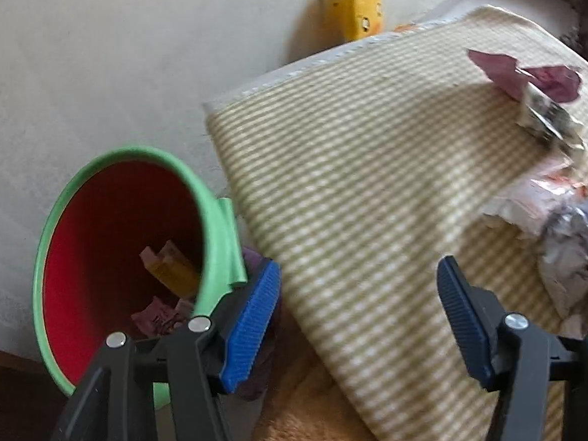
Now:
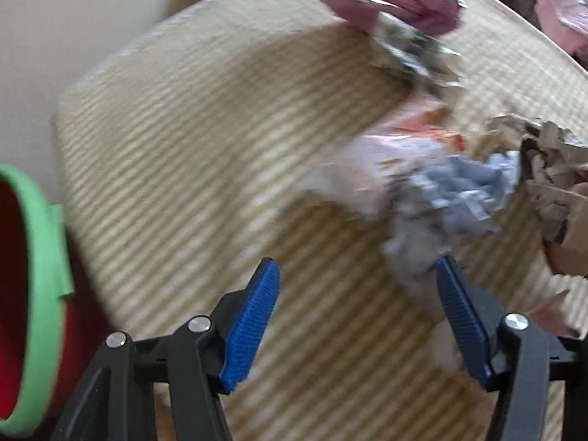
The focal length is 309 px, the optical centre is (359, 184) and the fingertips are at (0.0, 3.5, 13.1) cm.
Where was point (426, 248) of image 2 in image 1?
[575, 259]
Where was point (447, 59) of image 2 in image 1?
[576, 127]
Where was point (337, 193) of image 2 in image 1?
[515, 219]
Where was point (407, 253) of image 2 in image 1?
[560, 262]
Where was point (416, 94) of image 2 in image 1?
[554, 153]
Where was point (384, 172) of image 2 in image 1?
[546, 207]
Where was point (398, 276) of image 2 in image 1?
[546, 281]
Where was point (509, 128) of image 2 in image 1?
out of view
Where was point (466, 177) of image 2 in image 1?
out of view
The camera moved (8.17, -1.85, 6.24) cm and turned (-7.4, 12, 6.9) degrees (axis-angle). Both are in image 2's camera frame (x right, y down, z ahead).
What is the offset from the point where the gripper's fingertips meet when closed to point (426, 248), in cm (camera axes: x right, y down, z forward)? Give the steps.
In image 1: (575, 259)
Lens distortion: too large to triangulate
Estimated depth ≈ 13.9 cm
Right of the camera = (x - centre x) · depth / focal length = (426 - 359) · 13.9 / 309 = 3.0 cm
Down from the camera = (y - centre y) · depth / focal length = (248 - 184) · 13.9 / 309 = 2.9 cm
From the fingertips = (right, down, depth) - fingertips = (3.0, 2.9, 13.9) - (0.0, 3.5, 13.1) = (3.0, -0.6, 0.8) cm
If I closed now, would that point be between the fingertips? maybe
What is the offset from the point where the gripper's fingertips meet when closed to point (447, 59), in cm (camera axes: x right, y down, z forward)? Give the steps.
In image 1: (576, 127)
Lens distortion: too large to triangulate
Estimated depth ≈ 21.2 cm
Right of the camera ≈ 6.6 cm
Down from the camera ≈ -9.4 cm
From the fingertips = (right, down, depth) - fingertips = (6.6, -9.4, 21.2) - (0.0, 3.5, 13.1) = (6.6, -12.9, 8.1) cm
If I closed now, would that point be between the fingertips? no
